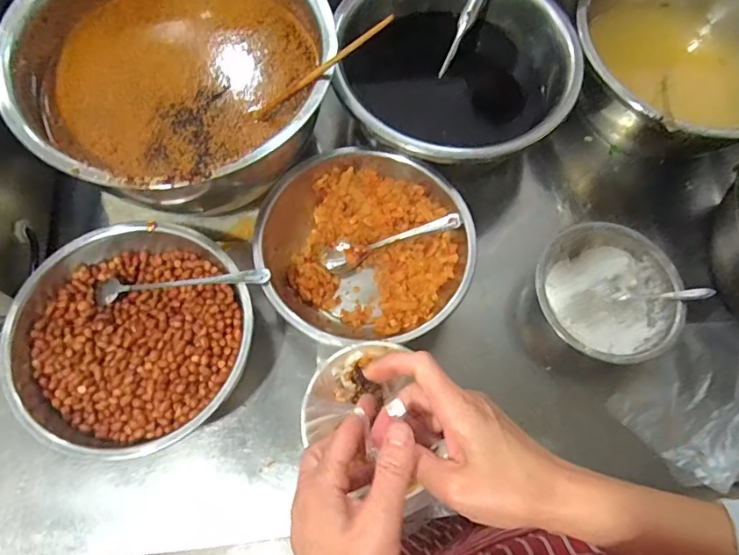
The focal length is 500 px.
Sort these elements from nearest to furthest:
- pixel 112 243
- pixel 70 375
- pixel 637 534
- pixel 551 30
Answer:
pixel 637 534, pixel 70 375, pixel 112 243, pixel 551 30

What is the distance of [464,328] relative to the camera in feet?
1.791

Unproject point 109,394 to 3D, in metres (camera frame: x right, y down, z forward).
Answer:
(-0.234, 0.106, 0.451)

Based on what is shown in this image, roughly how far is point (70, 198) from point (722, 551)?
65.1 centimetres

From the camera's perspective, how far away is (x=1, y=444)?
489mm

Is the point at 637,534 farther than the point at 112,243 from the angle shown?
No

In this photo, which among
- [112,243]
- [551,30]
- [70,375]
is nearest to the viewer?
[70,375]

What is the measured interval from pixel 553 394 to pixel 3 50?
0.627 meters

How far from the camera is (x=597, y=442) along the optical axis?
1.650ft

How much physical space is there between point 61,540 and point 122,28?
20.49 inches

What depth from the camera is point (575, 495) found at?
0.922ft

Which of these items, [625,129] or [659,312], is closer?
[659,312]

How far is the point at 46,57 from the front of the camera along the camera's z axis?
0.507 meters

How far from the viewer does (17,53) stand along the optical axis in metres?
0.466

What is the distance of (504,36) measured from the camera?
61.7 centimetres

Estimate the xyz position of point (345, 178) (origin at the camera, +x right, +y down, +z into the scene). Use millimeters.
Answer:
(-26, -108, 545)

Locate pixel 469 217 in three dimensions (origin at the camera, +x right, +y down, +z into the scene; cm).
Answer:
(10.1, -6.0, 50.4)

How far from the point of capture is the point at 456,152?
0.503m

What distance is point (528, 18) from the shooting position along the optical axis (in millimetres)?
585

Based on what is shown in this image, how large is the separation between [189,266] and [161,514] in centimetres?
23.6

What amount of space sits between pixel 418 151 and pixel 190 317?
27.8 centimetres

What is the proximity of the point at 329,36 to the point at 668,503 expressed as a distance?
1.596ft
